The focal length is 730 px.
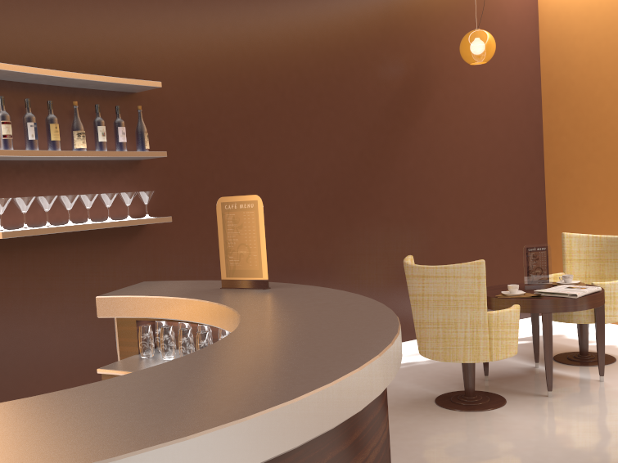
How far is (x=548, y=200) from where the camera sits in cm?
741

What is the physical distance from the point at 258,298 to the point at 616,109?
494cm

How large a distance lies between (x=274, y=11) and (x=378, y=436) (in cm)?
443

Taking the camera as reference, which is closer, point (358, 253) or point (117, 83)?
point (117, 83)

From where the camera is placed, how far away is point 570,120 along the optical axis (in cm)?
708

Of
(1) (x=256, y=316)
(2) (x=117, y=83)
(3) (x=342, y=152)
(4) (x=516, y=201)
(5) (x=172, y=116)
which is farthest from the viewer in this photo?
(4) (x=516, y=201)

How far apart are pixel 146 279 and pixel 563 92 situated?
4.54 metres

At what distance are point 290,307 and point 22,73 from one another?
2204mm

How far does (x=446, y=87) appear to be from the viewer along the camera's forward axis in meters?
6.80

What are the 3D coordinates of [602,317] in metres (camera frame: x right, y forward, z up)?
(2.10, 5.28, -0.62)

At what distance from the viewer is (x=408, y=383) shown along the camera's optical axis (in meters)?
5.57

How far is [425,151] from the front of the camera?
668cm

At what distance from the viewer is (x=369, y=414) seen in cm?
187

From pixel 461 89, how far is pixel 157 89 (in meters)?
3.15

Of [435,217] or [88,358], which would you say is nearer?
[88,358]

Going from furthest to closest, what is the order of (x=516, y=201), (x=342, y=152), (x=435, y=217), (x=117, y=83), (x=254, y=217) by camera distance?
(x=516, y=201) → (x=435, y=217) → (x=342, y=152) → (x=117, y=83) → (x=254, y=217)

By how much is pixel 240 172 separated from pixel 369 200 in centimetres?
136

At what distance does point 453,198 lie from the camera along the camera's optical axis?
22.5 feet

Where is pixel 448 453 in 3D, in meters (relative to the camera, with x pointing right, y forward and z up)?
(0.78, 4.07, -1.24)

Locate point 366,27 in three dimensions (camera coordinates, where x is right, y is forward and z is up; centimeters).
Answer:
(49, 630, 175)

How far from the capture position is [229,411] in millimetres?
1396

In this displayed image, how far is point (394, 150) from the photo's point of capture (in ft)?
21.3

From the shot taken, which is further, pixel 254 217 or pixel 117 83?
pixel 117 83
